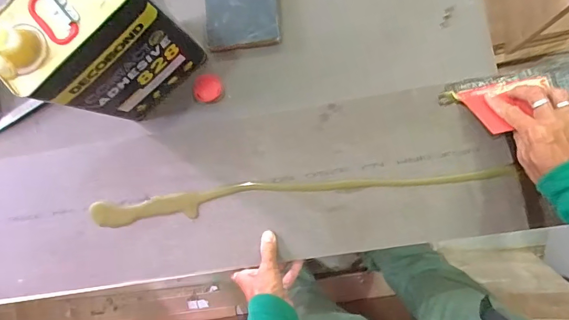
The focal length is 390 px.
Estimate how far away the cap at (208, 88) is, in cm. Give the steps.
Opposite edges: (192, 88), (224, 88)
Real size ≈ 5.1 cm
Apparent size = 224 − 192 = 32 px
Distance from the camera = focal length × real size ÷ apparent size = 390 × 5.1 ÷ 32 = 62.2 cm
